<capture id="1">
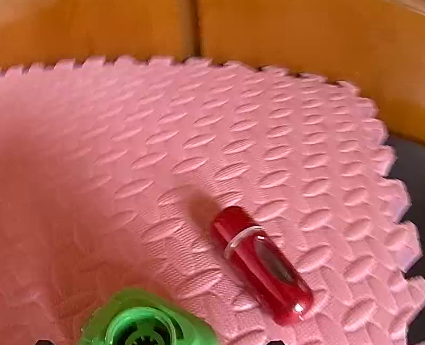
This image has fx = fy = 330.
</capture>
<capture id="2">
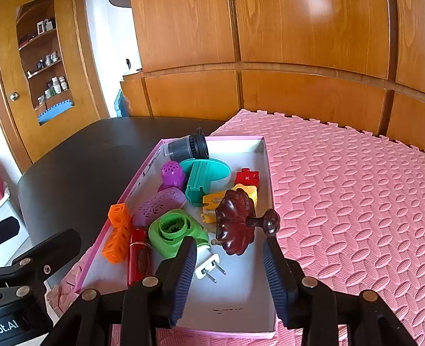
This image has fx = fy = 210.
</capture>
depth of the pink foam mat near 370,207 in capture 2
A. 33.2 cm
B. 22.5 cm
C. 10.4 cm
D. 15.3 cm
B
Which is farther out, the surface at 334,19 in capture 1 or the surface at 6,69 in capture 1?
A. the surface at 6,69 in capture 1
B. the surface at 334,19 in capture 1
A
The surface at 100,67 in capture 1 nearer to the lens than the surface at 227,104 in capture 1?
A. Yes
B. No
B
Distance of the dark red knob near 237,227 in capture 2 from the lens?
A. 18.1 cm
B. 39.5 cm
A
